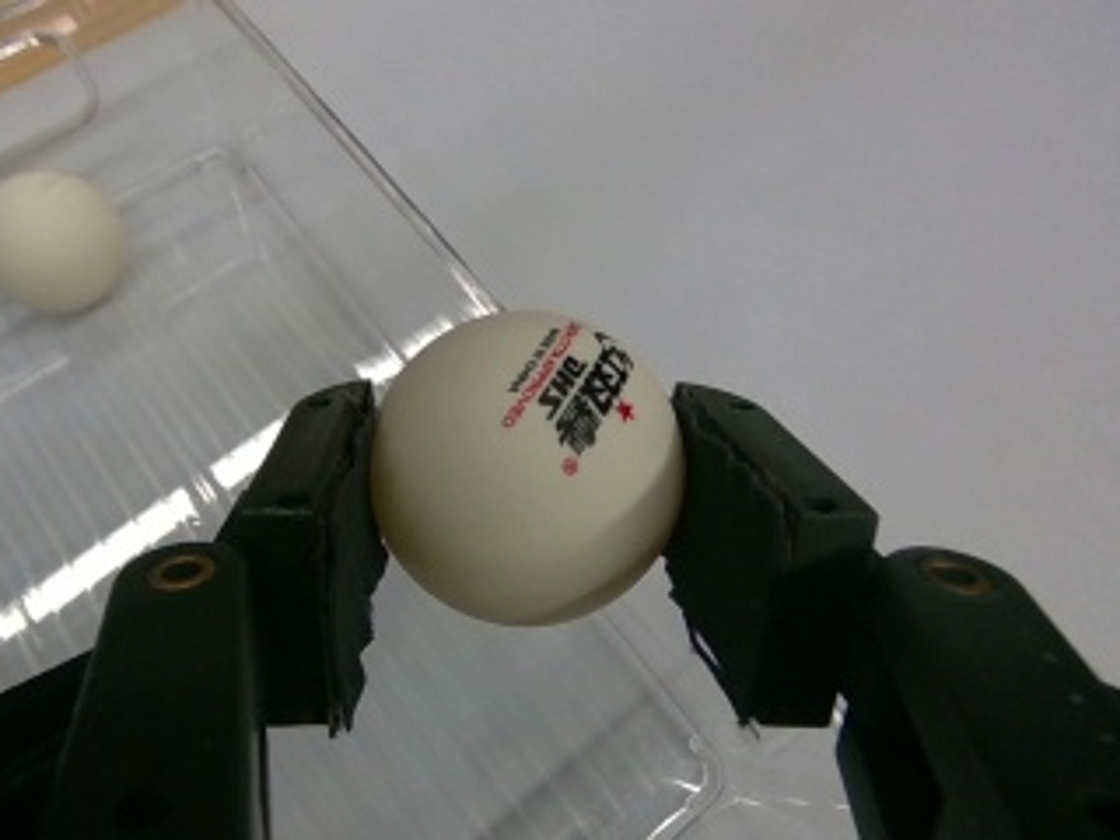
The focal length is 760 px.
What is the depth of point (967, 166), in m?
0.273
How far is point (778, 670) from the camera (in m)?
0.071
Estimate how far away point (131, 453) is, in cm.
22.2
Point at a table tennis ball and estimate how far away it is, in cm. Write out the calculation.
Location: (526, 463)
Opposite edges: (372, 469), (680, 469)
Span in pixels = 680 − 372 = 308 px
Physical span ≈ 3.8 cm
Depth = focal length × physical span / span in pixels = 760 × 3.8 / 308 = 9.4 cm
